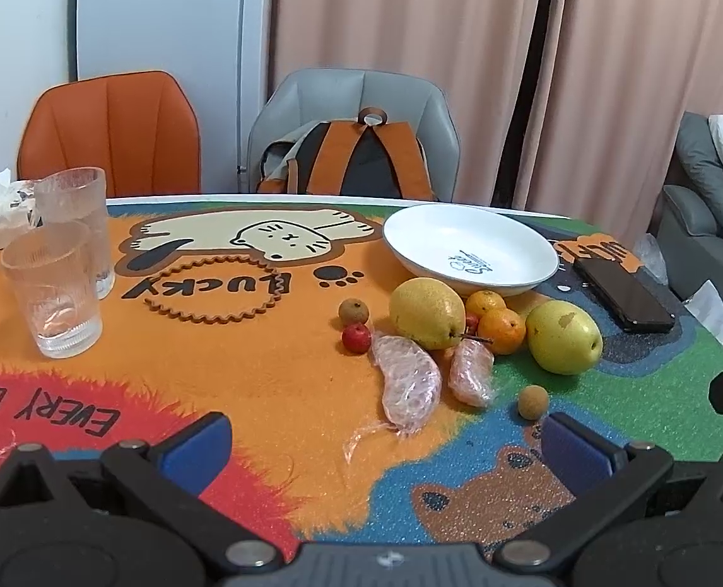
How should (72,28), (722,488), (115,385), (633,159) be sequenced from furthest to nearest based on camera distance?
(633,159), (72,28), (115,385), (722,488)

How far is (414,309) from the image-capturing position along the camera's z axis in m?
0.39

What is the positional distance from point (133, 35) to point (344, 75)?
59.6 centimetres

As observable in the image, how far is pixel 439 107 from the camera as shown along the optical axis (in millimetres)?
1005

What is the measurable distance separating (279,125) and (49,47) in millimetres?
704

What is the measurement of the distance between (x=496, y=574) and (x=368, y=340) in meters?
0.35

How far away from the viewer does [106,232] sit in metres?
0.43

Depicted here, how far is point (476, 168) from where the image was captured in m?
1.83

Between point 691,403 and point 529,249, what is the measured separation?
276mm

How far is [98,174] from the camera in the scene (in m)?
0.41

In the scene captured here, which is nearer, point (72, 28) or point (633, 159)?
point (72, 28)

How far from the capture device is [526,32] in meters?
1.52

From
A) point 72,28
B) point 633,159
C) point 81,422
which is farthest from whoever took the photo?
point 633,159

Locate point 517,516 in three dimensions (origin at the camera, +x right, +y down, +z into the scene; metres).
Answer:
(0.101, 0.147, 0.271)

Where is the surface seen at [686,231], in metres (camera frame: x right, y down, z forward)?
(1.484, -0.298, 1.765)

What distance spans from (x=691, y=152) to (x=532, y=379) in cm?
215.5

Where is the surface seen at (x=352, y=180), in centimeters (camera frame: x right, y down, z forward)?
(-2.0, -22.6, 92.1)

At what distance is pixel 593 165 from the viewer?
1826 millimetres

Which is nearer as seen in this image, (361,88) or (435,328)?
(435,328)

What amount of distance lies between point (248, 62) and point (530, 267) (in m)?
0.97

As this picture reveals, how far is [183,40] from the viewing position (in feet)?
3.44

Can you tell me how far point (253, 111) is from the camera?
3.915ft

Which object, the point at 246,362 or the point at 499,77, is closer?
the point at 246,362
